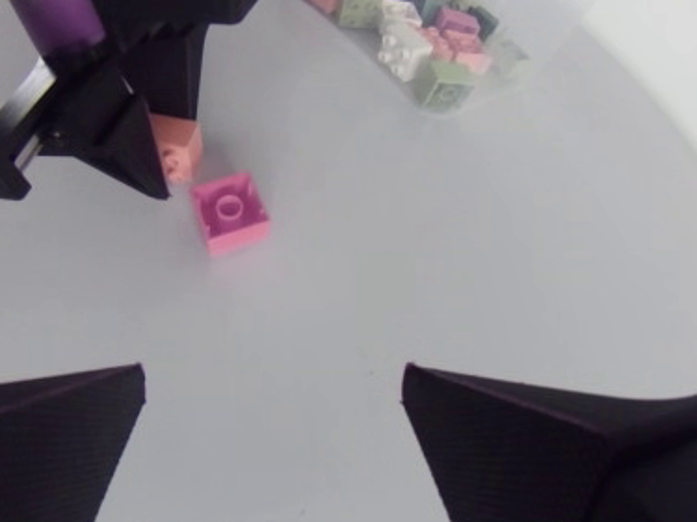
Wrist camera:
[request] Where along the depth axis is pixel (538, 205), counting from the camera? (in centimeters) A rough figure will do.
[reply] 28 centimeters
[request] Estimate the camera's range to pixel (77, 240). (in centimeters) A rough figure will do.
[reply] 19 centimeters
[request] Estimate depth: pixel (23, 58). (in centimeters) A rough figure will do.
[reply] 23 centimeters
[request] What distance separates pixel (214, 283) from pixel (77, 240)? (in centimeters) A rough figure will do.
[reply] 8 centimeters
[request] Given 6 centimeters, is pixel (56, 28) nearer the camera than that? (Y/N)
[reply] N
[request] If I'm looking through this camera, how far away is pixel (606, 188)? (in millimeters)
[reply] 312 millimeters
